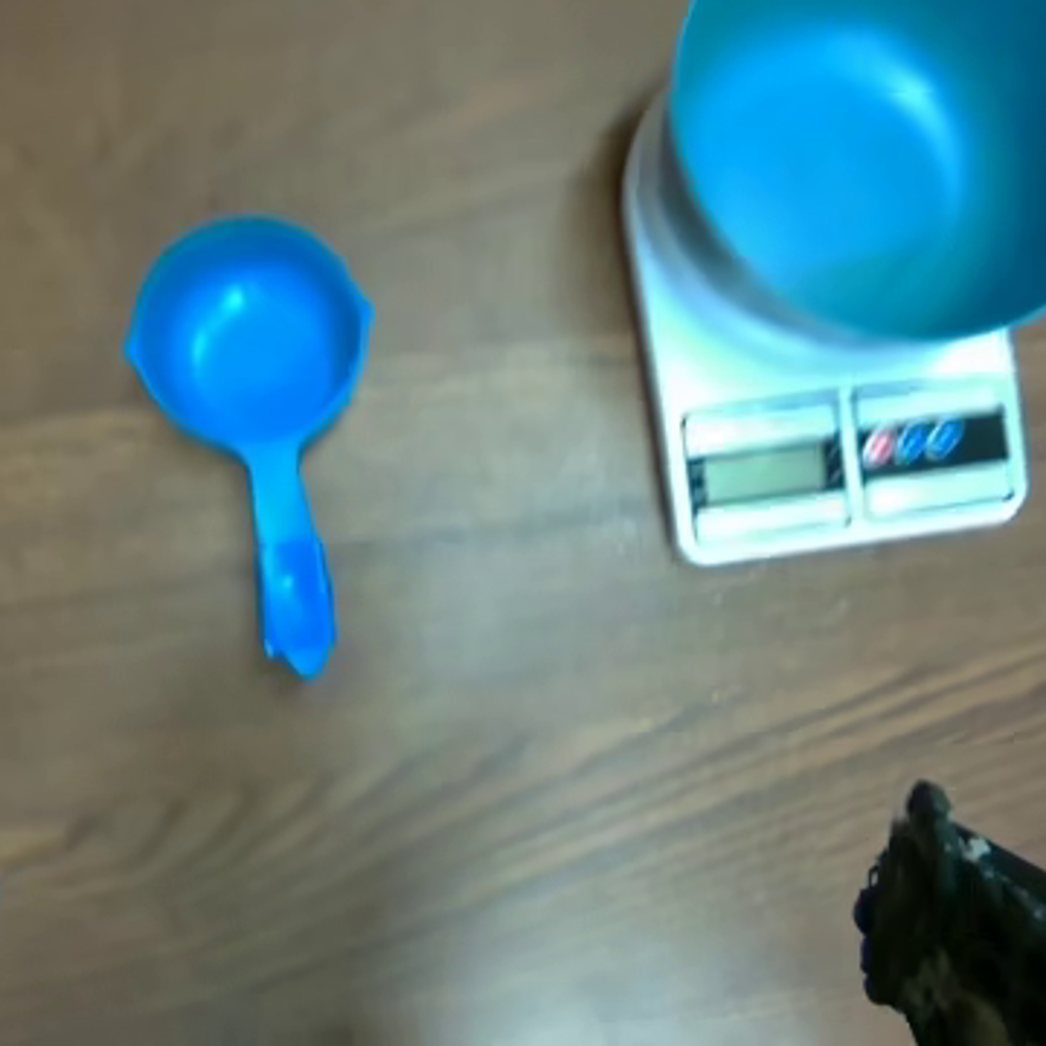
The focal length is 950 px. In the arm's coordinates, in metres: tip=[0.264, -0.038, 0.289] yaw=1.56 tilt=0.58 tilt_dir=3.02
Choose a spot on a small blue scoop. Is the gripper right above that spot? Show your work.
Small blue scoop: pixel (248, 338)
Where the gripper would land: (393, 697)
Offset right in the picture ≈ -0.063 m
Offset up in the picture ≈ 0.146 m
Picture right, in the arm's axes = (cos(yaw), sin(yaw)) = (cos(1.56), sin(1.56)) = (0.011, 1.000)
Picture up, in the arm's axes = (-sin(yaw), cos(yaw)) = (-1.000, 0.011)
Move = offset right · picture right + offset up · picture up = -0.063 · (0.011, 1.000) + 0.146 · (-1.000, 0.011) = (-0.147, -0.061) m
Target = tip + move = (0.264, -0.038) + (-0.147, -0.061) = (0.117, -0.099) m
Length of the move = √((-0.147)² + (-0.061)²) = 0.159 m
Lined up (within 0.02 m)? 0.159 ≥ 0.02, so no
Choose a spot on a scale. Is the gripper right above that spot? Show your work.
Scale: pixel (841, 446)
Where the gripper would land: (393, 697)
Offset right in the picture ≈ 0.185 m
Offset up in the picture ≈ 0.106 m
Picture right, in the arm's axes = (cos(yaw), sin(yaw)) = (cos(1.56), sin(1.56)) = (0.011, 1.000)
Picture up, in the arm's axes = (-sin(yaw), cos(yaw)) = (-1.000, 0.011)
Move = offset right · picture right + offset up · picture up = 0.185 · (0.011, 1.000) + 0.106 · (-1.000, 0.011) = (-0.104, 0.186) m
Target = tip + move = (0.264, -0.038) + (-0.104, 0.186) = (0.160, 0.148) m
Length of the move = √((-0.104)² + 0.186²) = 0.213 m
Lined up (within 0.02 m)? 0.213 ≥ 0.02, so no
